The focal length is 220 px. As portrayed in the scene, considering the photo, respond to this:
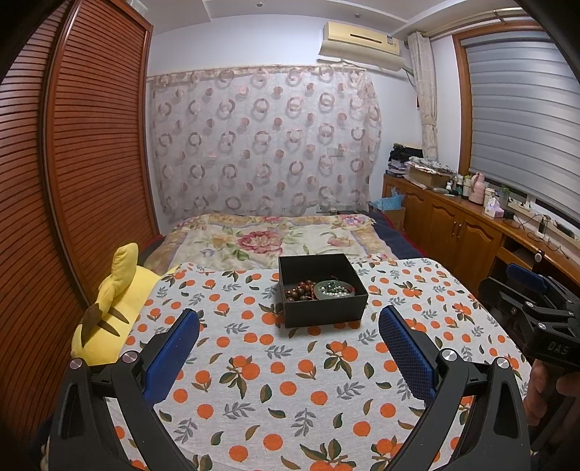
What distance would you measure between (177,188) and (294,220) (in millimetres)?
1334

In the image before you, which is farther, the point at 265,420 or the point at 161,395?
the point at 265,420

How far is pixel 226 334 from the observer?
0.317 metres

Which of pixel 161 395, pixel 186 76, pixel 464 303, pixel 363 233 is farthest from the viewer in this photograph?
pixel 186 76

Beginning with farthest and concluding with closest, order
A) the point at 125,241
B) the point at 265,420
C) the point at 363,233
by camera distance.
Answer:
the point at 363,233, the point at 125,241, the point at 265,420

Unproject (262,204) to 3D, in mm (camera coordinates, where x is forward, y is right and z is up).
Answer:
(2214, -269, 418)

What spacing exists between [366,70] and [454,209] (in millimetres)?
1641

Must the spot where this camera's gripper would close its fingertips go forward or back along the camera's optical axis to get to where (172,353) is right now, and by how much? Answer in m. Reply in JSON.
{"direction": "back", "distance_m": 0.055}

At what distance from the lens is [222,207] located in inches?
85.10

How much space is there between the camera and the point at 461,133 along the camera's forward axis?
4.572 feet

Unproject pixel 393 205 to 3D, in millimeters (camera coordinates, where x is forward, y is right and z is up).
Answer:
(1897, 966, 380)

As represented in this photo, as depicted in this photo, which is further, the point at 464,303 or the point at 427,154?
the point at 427,154

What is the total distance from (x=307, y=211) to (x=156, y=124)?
6.012 feet

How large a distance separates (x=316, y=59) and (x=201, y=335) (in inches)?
94.61

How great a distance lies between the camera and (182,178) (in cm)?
197.0

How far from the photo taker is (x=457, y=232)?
1270 millimetres

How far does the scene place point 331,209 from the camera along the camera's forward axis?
2.312m

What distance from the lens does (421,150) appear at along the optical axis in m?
1.875

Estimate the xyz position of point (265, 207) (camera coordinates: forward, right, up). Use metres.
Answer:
(2.229, -0.248, 0.398)

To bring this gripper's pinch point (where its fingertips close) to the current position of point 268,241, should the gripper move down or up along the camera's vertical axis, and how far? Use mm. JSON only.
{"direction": "up", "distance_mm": 60}

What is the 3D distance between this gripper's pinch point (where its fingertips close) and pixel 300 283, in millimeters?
287

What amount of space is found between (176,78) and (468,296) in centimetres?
257.0

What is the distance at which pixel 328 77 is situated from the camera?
1701mm

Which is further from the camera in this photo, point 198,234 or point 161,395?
point 198,234

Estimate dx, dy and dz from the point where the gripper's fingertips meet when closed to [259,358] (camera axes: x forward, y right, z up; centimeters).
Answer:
(14.9, -4.1, -12.1)

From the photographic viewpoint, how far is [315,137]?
1.976 m

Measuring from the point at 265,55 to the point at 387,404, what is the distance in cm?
246.6
